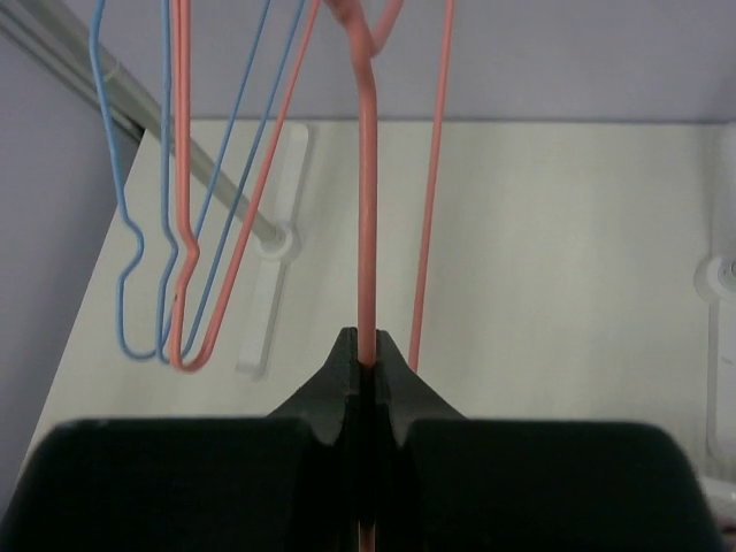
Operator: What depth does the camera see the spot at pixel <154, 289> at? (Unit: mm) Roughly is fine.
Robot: 654 mm
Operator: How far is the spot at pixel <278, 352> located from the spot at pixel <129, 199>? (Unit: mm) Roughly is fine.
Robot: 377 mm
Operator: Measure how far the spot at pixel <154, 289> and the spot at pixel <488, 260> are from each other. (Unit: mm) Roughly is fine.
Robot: 472 mm
